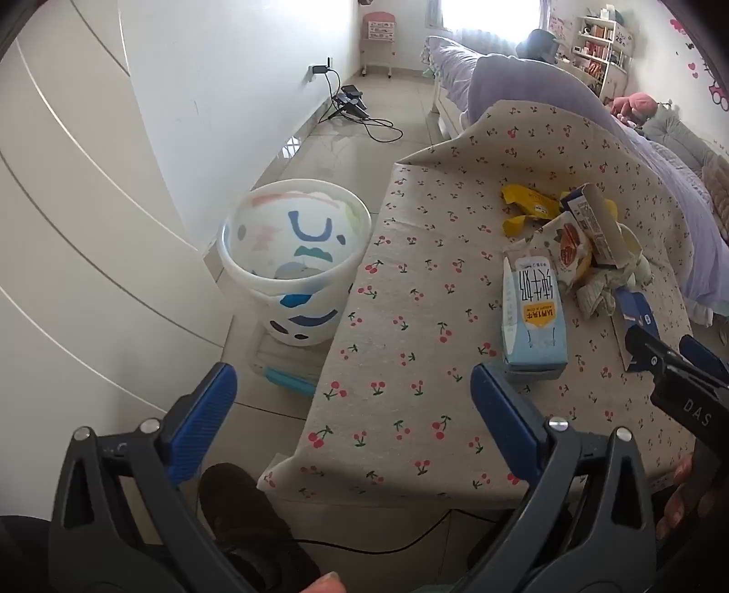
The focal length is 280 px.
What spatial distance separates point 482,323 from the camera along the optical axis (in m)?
0.228

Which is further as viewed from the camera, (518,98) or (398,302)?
(518,98)

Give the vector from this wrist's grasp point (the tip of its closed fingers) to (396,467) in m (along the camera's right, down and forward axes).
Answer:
(0.030, 0.087, 0.029)

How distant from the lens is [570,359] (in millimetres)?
201

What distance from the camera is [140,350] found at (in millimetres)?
283

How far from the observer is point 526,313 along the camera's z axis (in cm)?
19.4

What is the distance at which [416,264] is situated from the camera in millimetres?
266

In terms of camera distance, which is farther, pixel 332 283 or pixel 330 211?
pixel 330 211

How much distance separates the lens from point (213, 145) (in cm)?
54.4

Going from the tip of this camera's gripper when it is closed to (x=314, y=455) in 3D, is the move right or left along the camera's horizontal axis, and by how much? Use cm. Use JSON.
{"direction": "left", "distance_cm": 2.6}

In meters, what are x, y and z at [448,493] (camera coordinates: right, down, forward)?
(0.066, 0.143, 0.147)

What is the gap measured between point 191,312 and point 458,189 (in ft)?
1.496

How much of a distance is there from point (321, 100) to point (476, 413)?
1567 millimetres

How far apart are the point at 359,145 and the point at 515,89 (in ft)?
2.994

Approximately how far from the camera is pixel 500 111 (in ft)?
0.959

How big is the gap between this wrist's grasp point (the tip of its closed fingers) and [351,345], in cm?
8.5

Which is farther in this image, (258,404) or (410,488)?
(258,404)

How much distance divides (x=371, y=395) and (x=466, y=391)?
2.90 inches

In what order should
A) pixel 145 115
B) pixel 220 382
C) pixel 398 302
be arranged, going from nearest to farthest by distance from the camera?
1. pixel 220 382
2. pixel 398 302
3. pixel 145 115

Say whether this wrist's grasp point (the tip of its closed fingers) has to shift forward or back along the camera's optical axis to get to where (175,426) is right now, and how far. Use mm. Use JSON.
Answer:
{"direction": "back", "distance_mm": 67}

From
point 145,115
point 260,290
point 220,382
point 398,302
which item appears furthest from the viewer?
point 145,115

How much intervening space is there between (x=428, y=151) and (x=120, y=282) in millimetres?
447

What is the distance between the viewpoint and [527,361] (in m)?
0.168

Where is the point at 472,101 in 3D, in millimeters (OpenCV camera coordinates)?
(185, -287, 337)

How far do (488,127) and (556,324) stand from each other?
0.279 metres

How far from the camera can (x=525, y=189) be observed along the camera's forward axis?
0.319 meters

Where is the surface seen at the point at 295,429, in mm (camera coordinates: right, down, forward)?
(-104, 256, 452)
